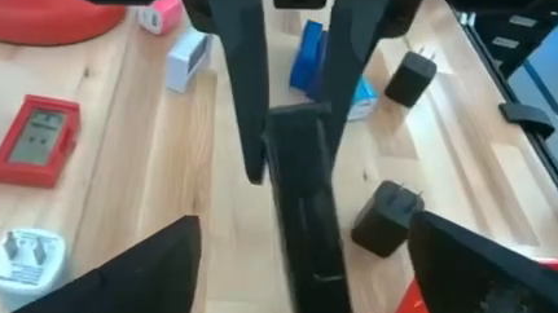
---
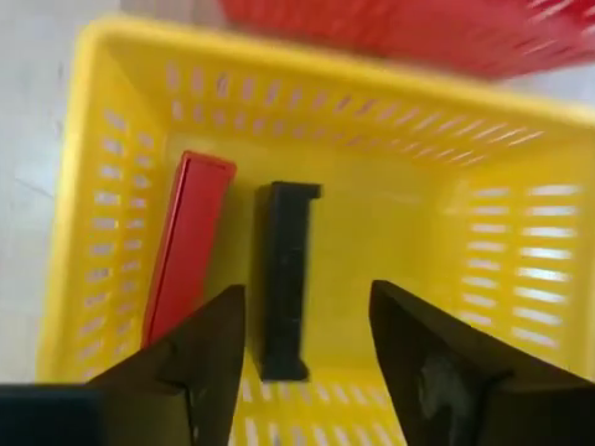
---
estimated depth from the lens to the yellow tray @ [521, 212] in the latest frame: 5.7 inches
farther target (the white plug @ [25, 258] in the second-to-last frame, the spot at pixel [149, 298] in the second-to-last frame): the white plug @ [25, 258] in the second-to-last frame
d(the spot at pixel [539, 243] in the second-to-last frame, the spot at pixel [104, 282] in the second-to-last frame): 14.3 inches
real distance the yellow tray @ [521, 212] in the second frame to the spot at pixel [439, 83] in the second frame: 2.6 inches
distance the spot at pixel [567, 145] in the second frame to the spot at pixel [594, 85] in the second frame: 3.4 inches
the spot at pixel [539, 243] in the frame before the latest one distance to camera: 13.3 inches
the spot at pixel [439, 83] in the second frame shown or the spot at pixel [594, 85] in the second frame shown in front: the spot at pixel [439, 83] in the second frame shown
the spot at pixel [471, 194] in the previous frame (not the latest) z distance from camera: 14.0 inches
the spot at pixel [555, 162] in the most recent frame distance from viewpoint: 5.3 inches
